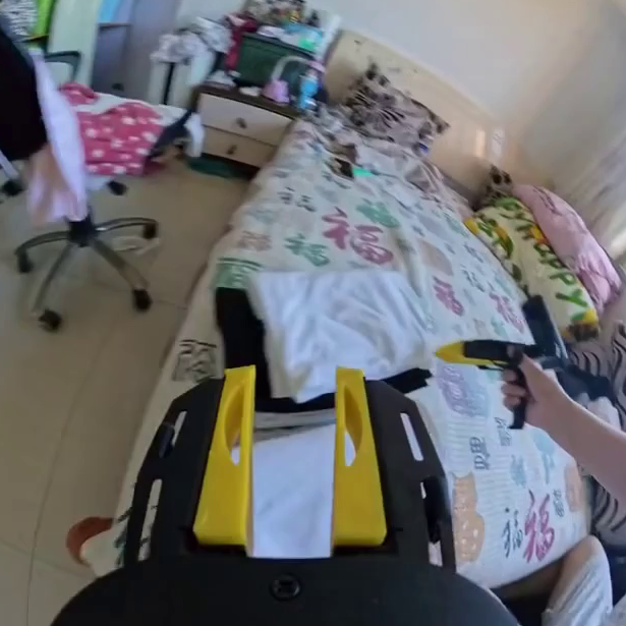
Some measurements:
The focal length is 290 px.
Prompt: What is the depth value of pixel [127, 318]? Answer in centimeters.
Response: 84.1cm

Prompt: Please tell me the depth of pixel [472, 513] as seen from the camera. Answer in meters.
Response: 0.402m

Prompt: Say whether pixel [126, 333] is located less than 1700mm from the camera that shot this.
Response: yes

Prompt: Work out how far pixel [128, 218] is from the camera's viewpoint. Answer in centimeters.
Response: 98.1cm

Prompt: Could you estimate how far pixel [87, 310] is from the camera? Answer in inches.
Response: 31.1in

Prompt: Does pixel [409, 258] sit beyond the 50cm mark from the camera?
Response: yes

